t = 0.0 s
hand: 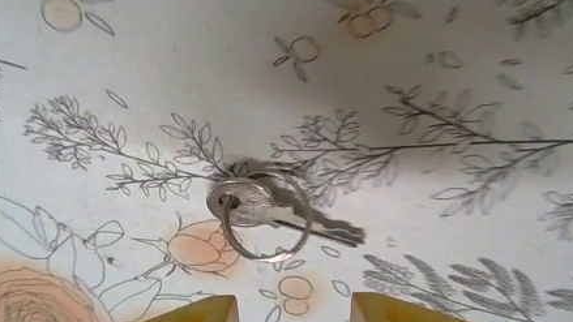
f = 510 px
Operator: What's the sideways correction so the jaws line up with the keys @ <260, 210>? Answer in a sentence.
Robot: Laterally, the keys @ <260, 210> lies away from the gripper tips by 0.8cm to the left.
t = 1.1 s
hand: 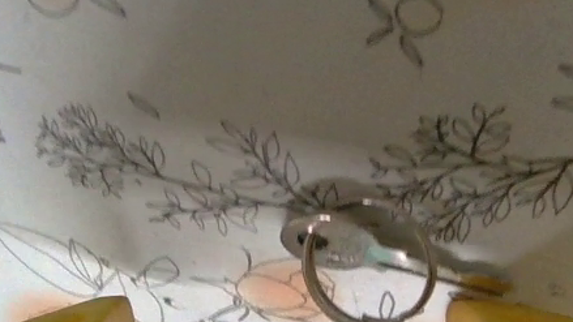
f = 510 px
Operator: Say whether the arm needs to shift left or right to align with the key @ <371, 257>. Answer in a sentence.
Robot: With respect to the fingers, the key @ <371, 257> is located on the right.
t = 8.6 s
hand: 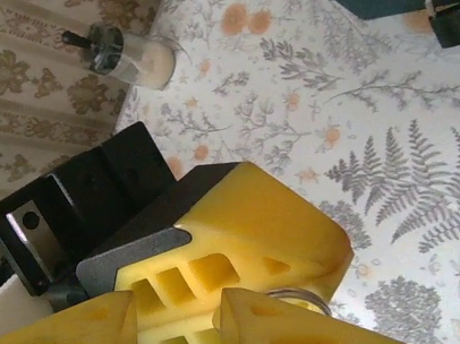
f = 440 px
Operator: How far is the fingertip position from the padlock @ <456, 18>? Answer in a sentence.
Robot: Right now, the padlock @ <456, 18> is 33.6cm from the gripper tips.
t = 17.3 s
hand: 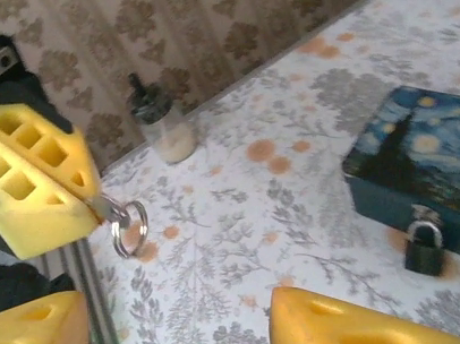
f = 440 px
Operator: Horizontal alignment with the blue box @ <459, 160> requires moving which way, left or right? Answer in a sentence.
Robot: Relative to my fingers, the blue box @ <459, 160> is on my right.
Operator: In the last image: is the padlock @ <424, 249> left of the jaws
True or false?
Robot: False
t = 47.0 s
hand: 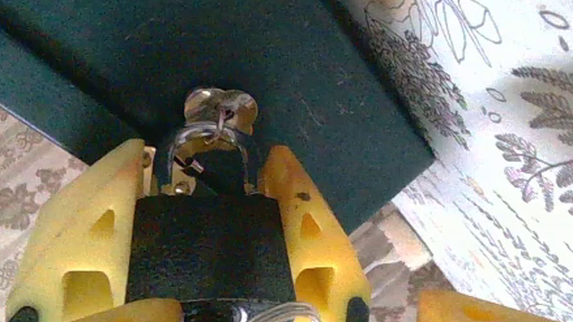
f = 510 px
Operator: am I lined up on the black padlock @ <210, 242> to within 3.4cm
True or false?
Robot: True
